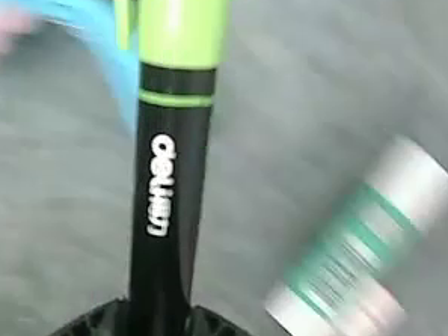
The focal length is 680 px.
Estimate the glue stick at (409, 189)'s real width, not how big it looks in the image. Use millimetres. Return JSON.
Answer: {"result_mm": 29}
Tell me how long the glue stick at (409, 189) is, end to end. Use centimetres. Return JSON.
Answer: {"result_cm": 9}
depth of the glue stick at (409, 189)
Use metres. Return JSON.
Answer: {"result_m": 0.26}
